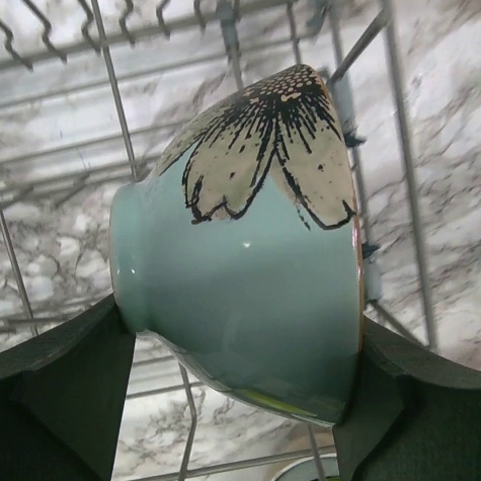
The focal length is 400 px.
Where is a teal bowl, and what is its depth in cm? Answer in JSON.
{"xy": [237, 255], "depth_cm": 9.2}
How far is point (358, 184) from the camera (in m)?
0.327
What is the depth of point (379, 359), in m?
0.082
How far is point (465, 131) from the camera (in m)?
0.320
